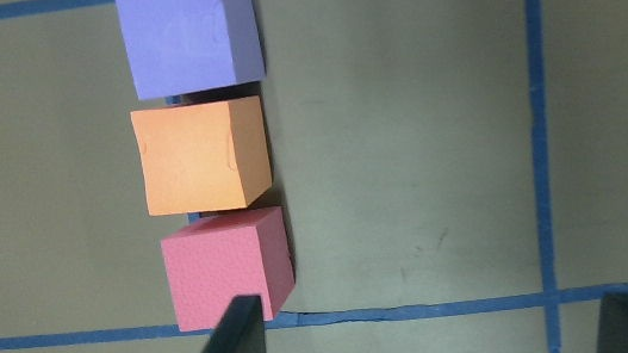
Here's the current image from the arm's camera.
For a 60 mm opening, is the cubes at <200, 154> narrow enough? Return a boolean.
False
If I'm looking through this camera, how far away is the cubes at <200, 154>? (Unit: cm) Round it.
Depth: 32 cm.
